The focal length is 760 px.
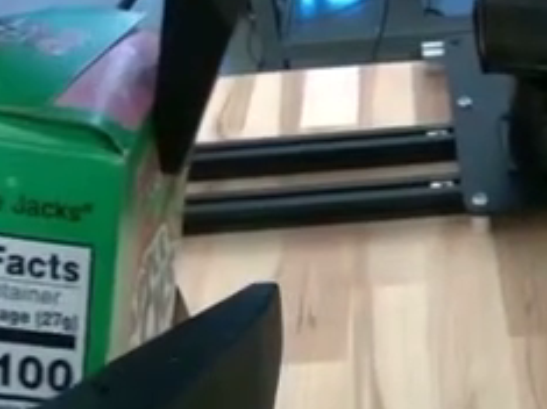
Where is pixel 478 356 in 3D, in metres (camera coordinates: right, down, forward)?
(0.110, 0.082, 0.395)

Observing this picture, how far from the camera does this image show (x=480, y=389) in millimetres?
380

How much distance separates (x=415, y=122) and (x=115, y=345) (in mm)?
457

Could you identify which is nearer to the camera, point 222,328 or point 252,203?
point 222,328

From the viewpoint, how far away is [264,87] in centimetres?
63.0

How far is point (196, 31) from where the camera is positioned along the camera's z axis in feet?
0.417

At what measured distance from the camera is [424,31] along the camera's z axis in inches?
78.72

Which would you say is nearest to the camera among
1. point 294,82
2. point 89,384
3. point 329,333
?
point 89,384

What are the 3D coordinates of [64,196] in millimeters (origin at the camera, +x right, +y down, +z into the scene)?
(-29, -1, 115)

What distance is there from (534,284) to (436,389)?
0.295 ft

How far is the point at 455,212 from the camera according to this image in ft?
1.565

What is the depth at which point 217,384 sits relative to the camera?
8.3 cm

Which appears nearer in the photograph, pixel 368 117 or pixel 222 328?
pixel 222 328

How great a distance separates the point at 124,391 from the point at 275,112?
1.749 ft

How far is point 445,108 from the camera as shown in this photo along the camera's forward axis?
1.846ft

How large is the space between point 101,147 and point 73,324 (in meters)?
0.028

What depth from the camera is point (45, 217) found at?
116 millimetres

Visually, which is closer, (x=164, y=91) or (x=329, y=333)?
(x=164, y=91)

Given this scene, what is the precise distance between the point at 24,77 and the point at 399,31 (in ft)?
6.554

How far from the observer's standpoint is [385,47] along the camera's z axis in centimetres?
197.9

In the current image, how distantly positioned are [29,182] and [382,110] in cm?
48.3

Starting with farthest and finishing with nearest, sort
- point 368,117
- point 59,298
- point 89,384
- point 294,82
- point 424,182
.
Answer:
point 294,82 → point 368,117 → point 424,182 → point 59,298 → point 89,384

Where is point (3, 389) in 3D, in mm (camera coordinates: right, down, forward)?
(-41, 28, 126)
